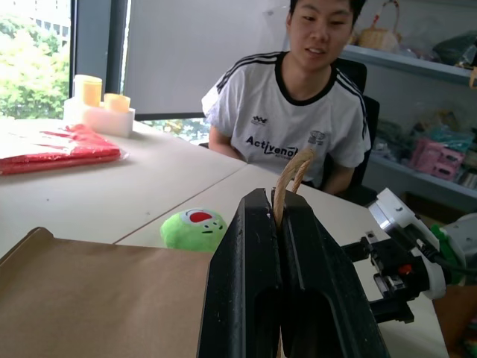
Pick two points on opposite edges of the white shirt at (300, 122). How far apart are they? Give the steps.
Real size ≈ 44.5 cm
Edge pixels: (239, 61), (343, 166)
Size in the image = √((343 − 239)² + (166 − 61)²) = 148 px
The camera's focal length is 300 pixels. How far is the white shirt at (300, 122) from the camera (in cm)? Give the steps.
Distance = focal length × real size / size in the image = 300 × 44.5 / 148 = 90.2 cm
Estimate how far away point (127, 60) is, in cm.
97.6
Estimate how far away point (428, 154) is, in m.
1.272
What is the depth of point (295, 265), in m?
0.061
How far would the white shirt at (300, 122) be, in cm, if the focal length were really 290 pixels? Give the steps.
Distance = focal length × real size / size in the image = 290 × 44.5 / 148 = 87.2 cm
